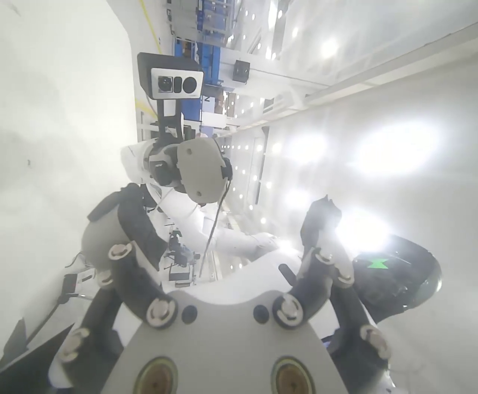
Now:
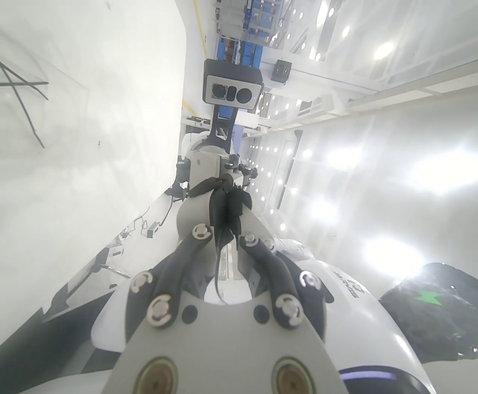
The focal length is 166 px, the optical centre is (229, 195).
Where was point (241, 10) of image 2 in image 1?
[193, 11]
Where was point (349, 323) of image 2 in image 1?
hidden
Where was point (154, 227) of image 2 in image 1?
hidden
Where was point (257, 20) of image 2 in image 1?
[211, 21]
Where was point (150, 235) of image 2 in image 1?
hidden
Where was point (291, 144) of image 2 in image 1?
[260, 140]
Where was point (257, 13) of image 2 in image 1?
[210, 14]
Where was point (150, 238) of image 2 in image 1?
hidden
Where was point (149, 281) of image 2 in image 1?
moved
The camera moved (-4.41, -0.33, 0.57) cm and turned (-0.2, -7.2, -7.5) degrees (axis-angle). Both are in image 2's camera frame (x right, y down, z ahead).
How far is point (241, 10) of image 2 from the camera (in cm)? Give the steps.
Match in image 1: (193, 11)
Lens distortion: small
Corrected for the turn = (193, 11) rotated by (0.2, 7.2, 7.5) degrees = (238, 10)
Disparity in x = 238 - 241 = -3 px, too small to triangulate
Estimated depth: about 400.0 cm
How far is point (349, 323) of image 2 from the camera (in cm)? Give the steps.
Match in image 1: hidden, so can't triangulate
Estimated depth: about 31.3 cm
